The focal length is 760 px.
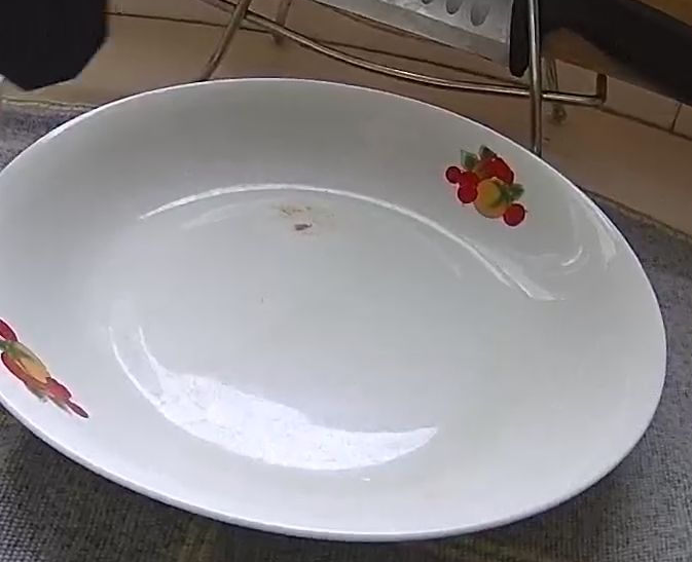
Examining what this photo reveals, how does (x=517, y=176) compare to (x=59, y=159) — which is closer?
(x=59, y=159)

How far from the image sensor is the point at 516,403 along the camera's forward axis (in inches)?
7.47

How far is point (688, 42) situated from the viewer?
24.9 centimetres

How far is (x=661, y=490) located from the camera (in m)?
0.19

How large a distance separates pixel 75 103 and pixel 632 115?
0.888 feet

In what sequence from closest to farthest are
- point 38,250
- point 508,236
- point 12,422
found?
point 12,422 → point 38,250 → point 508,236

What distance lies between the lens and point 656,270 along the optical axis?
26.8 centimetres

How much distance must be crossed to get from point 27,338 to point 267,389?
2.38 inches

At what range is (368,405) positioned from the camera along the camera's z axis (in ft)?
0.63

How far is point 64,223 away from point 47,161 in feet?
0.07

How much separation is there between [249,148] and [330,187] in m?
0.03

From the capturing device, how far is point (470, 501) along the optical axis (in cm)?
14.7

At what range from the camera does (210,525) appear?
15.8 cm

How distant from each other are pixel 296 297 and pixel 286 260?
16 mm

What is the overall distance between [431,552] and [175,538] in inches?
2.24

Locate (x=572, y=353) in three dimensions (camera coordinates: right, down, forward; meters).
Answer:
(0.061, 0.018, 0.198)

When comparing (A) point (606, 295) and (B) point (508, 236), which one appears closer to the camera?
(A) point (606, 295)

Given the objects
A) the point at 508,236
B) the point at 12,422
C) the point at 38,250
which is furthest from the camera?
the point at 508,236

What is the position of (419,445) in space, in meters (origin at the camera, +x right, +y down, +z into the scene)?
(0.018, 0.039, 0.182)

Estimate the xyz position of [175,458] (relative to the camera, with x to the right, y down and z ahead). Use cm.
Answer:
(-3.6, 3.8, 15.7)

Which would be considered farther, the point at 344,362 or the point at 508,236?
the point at 508,236

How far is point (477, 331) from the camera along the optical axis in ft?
0.70

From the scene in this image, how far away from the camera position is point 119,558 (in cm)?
14.9
